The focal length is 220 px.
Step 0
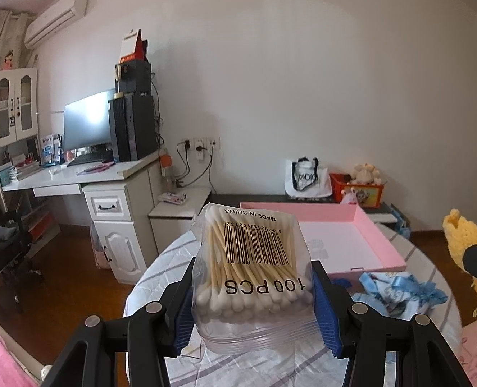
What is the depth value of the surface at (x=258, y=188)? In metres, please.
1.80 m
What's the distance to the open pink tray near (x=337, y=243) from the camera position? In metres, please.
0.49 m
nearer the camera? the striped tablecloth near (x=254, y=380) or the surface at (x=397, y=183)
the striped tablecloth near (x=254, y=380)
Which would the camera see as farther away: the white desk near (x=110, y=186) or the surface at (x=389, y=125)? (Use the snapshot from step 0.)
the surface at (x=389, y=125)
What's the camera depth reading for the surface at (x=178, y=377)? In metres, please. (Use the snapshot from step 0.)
0.24 m
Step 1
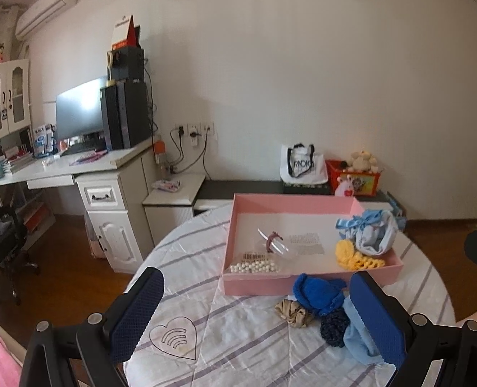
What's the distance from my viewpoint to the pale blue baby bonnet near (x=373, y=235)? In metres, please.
0.33 m
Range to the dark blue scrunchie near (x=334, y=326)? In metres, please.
0.24 m
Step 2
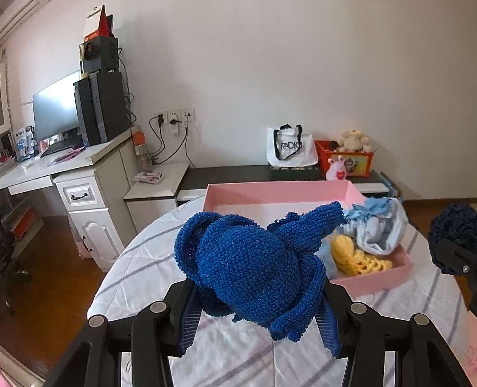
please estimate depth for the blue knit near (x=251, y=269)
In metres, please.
0.08 m
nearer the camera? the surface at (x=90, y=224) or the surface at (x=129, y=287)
the surface at (x=129, y=287)
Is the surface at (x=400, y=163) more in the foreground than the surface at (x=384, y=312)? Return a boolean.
false
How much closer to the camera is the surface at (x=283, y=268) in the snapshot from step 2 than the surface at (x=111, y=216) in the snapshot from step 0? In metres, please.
1.18 m
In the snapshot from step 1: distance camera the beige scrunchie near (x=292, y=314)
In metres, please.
0.28 m
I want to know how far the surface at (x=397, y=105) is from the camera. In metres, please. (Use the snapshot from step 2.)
1.28 m
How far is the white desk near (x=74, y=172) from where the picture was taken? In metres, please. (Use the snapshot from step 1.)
1.05 m
